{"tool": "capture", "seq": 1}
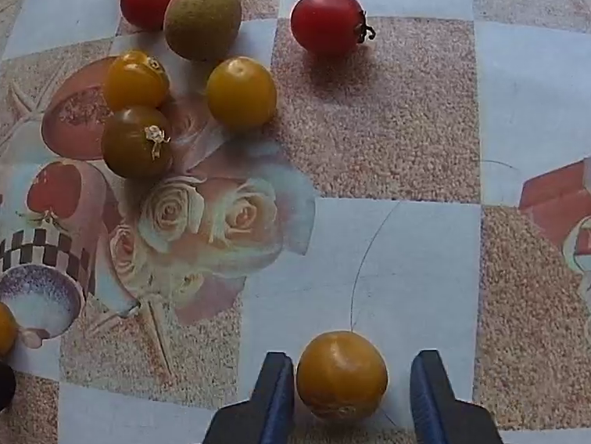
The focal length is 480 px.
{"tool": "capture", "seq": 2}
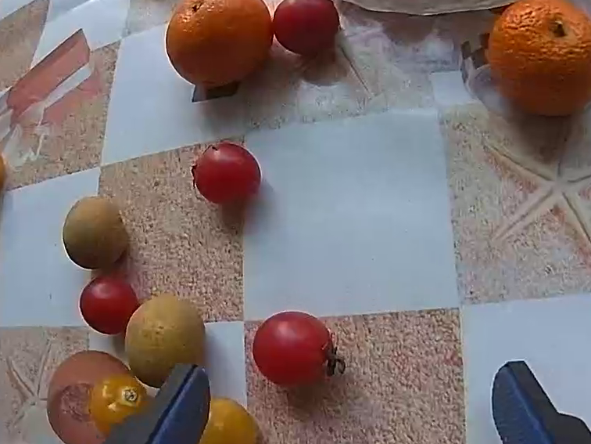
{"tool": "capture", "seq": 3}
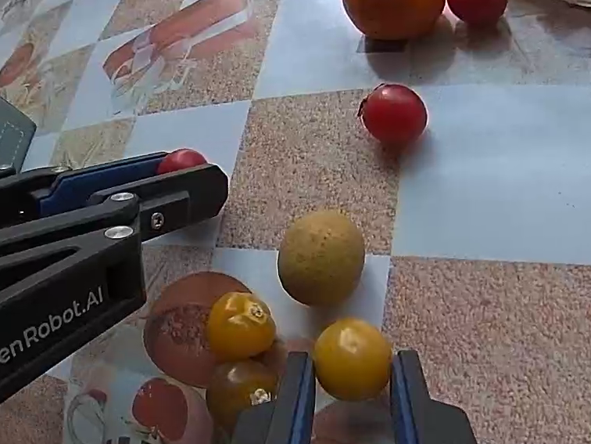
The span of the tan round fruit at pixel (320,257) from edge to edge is 0.025 m.
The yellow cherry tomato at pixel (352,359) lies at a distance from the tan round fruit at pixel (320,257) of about 0.029 m.
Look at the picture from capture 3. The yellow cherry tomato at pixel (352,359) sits 0.122 m from the camera.
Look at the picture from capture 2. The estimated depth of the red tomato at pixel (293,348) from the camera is 0.124 m.
